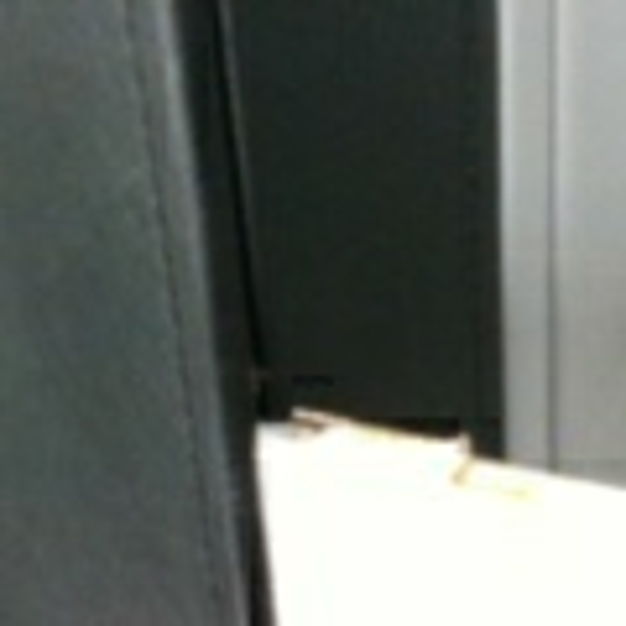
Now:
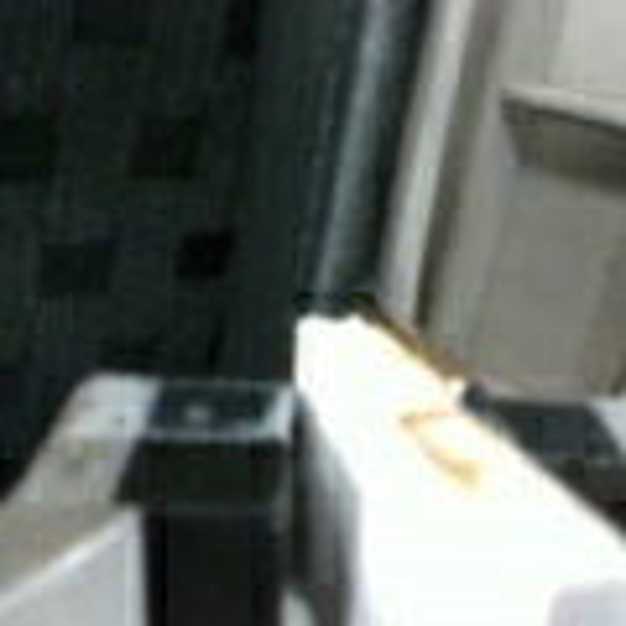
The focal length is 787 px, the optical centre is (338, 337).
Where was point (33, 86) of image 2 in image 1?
out of view
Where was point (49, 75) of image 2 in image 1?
out of view
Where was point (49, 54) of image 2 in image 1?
out of view
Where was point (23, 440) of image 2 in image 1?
out of view
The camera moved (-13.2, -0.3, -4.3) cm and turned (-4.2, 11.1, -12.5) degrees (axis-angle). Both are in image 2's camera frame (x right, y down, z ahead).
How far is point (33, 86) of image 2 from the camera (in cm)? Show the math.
Same point in image 1: out of view, so can't triangulate
Depth ~ 31.5 cm
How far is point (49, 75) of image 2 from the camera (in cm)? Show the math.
Same point in image 1: out of view, so can't triangulate
Depth ~ 31.7 cm
